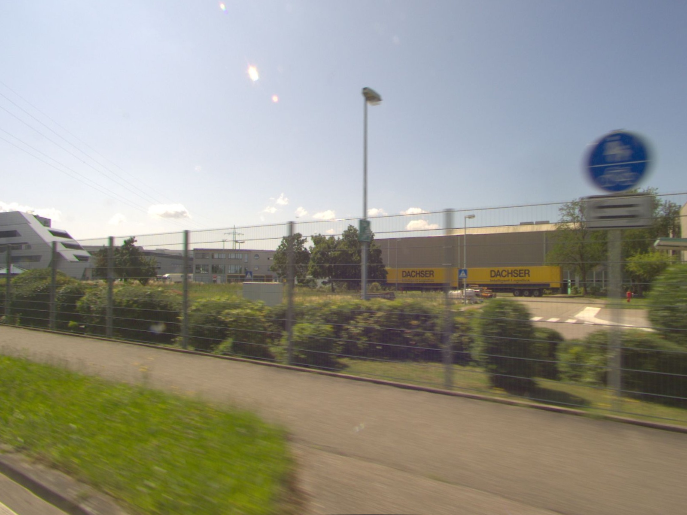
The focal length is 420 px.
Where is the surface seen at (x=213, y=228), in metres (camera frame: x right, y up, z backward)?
(-2.25, 0.48, -7.47)

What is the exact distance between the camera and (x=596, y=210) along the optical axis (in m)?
4.11

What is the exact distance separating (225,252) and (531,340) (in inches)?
198

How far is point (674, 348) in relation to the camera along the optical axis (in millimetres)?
5546

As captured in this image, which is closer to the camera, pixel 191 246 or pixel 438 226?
pixel 438 226

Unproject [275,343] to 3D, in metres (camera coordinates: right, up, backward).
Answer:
(-1.55, -1.91, -9.79)

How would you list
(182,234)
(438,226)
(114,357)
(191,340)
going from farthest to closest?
1. (191,340)
2. (182,234)
3. (114,357)
4. (438,226)

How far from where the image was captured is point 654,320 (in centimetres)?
636

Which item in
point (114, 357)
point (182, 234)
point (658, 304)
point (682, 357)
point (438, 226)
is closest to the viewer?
point (438, 226)

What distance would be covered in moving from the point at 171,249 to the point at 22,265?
6.34 metres

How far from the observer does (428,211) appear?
5026 mm

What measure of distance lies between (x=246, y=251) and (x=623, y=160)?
5280 millimetres

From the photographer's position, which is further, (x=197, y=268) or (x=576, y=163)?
(x=197, y=268)

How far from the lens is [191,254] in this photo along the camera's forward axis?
7748 mm

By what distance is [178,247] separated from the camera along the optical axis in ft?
26.2

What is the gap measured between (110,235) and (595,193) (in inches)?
354

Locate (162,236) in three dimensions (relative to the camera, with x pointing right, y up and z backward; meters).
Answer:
(-3.44, 0.38, -8.26)

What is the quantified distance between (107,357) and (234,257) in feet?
8.90

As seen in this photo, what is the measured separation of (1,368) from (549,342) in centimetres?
906

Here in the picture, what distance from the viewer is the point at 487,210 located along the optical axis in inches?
185

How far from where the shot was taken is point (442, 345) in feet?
33.5

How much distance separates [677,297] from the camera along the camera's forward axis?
19.5 feet

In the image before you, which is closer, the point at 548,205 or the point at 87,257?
the point at 548,205
